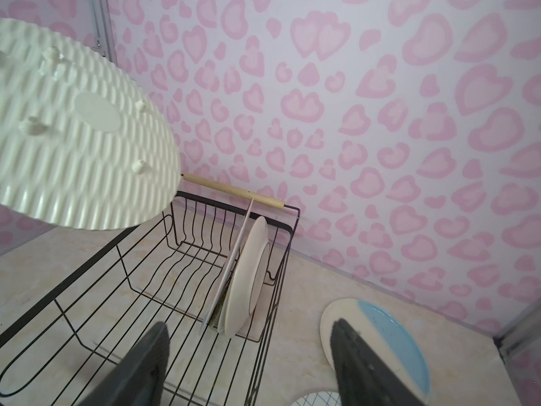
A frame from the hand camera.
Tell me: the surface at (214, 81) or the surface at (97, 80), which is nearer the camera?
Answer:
The surface at (97, 80)
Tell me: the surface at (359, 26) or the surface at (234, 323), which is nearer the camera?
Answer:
The surface at (234, 323)
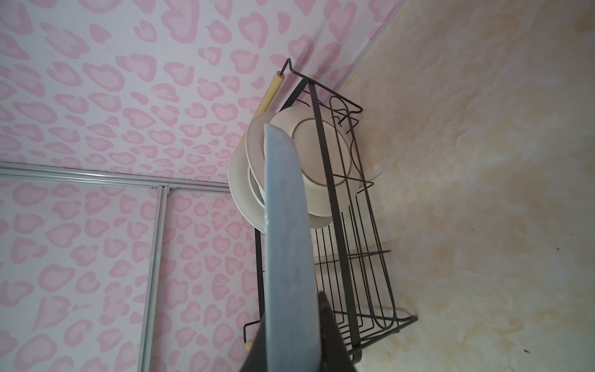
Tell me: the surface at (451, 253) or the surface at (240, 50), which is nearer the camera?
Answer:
The surface at (451, 253)
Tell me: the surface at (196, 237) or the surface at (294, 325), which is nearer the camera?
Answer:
The surface at (294, 325)
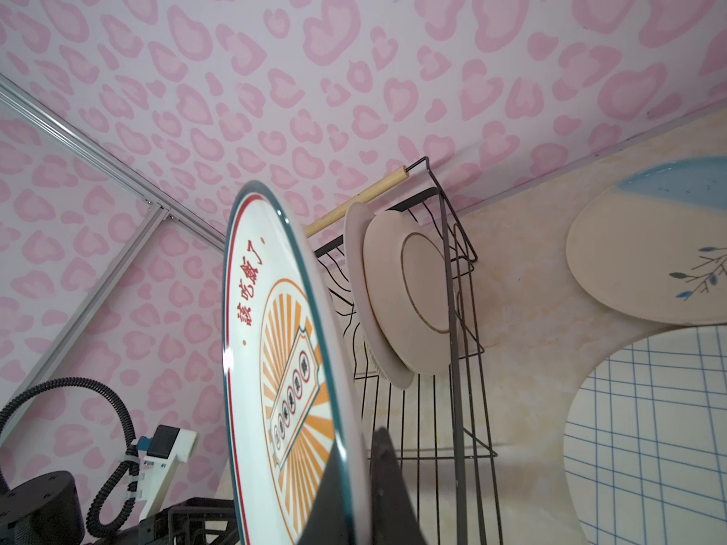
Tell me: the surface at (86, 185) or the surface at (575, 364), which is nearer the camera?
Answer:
The surface at (575, 364)
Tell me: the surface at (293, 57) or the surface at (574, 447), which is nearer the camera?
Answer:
The surface at (574, 447)
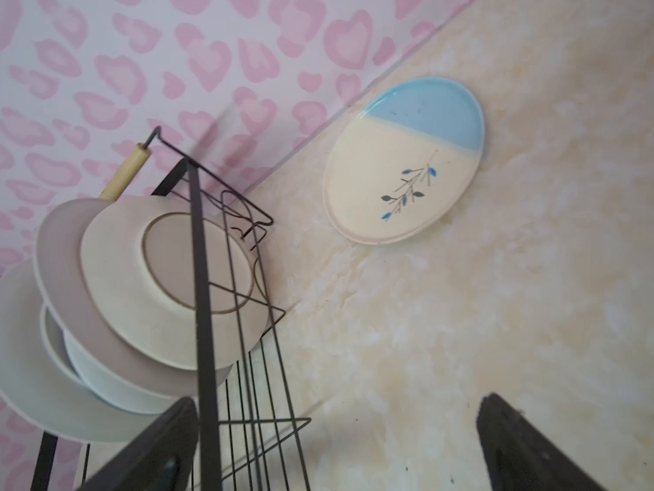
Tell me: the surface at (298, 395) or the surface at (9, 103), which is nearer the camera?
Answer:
The surface at (298, 395)
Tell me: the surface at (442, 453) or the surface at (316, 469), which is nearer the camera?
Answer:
The surface at (442, 453)
